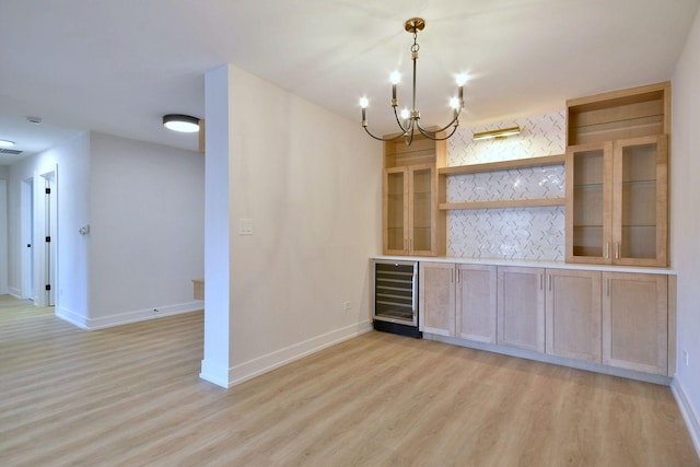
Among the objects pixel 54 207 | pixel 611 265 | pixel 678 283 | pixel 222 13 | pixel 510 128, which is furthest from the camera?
pixel 54 207

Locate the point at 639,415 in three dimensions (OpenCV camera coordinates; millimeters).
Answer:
(1934, 1214, 2418)

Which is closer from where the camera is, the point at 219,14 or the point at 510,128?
the point at 219,14

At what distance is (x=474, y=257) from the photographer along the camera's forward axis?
4.39m

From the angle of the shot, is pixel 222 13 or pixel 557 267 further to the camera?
pixel 557 267

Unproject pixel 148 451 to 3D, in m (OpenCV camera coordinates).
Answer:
(-1.12, 1.21, 2.01)

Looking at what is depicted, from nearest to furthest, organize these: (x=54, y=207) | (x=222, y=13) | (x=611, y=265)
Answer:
(x=222, y=13), (x=611, y=265), (x=54, y=207)

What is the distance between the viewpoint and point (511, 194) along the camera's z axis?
4.18 metres

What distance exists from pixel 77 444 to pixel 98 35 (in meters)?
2.54

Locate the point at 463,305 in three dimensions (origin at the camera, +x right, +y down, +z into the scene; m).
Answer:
(1.20, 0.77, 3.85)

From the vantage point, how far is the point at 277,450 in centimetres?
203

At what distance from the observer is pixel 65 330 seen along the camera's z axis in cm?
446

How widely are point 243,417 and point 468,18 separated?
291 cm

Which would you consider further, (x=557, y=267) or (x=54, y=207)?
(x=54, y=207)

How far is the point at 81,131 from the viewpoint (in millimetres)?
4695

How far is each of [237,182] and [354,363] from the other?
1936 mm

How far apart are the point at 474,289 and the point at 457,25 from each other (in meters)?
2.49

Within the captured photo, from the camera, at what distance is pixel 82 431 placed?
7.25ft

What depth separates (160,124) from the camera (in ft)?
14.4

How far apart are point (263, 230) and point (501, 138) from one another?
2.99m

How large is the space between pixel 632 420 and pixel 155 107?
4.86 metres

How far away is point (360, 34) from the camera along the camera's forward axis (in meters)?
2.40

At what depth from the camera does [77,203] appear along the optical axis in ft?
15.8
